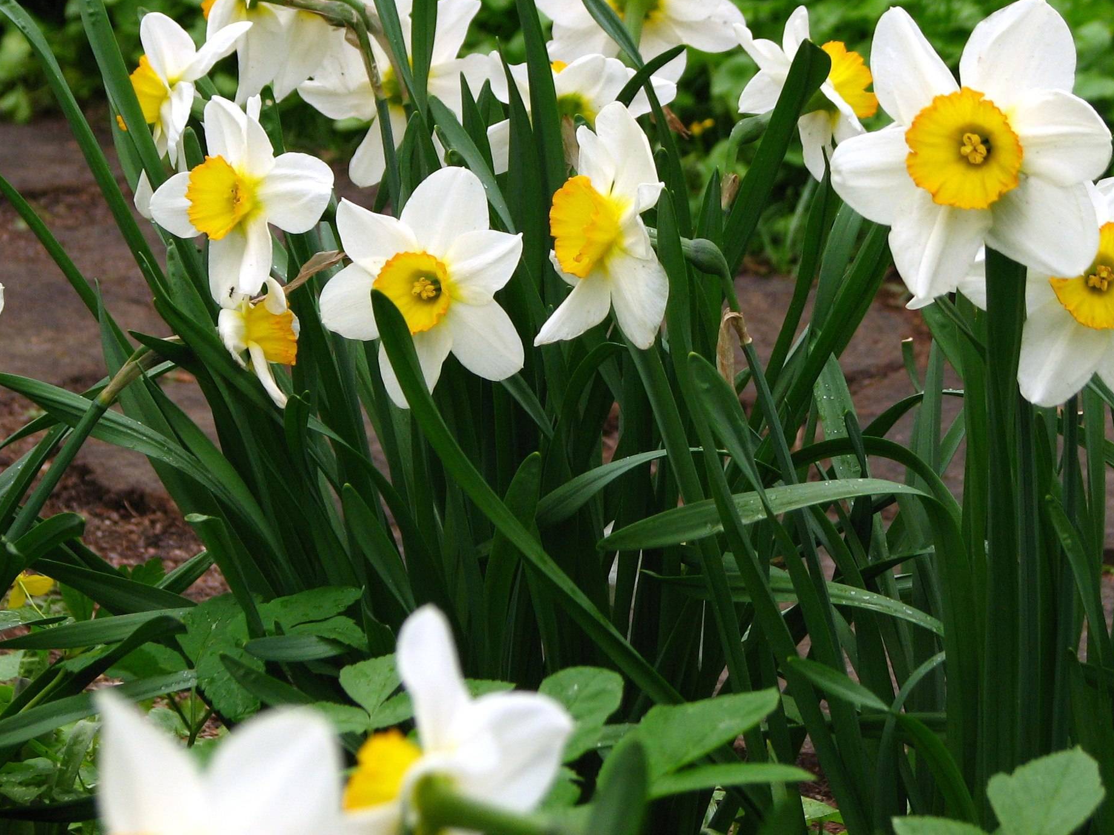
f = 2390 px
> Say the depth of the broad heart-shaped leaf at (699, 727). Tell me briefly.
Roughly 0.635 m.
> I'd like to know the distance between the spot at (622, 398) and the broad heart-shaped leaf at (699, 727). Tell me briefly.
Straight line: 0.208 m.
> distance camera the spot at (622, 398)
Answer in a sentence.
The spot at (622, 398) sits about 0.827 m away.
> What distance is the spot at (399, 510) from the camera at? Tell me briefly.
0.793 m from the camera.
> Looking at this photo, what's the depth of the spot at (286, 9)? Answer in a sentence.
I'd estimate 0.843 m.
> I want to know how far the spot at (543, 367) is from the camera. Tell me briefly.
Approximately 0.842 m.
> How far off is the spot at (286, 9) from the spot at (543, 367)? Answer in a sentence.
They're about 0.155 m apart.
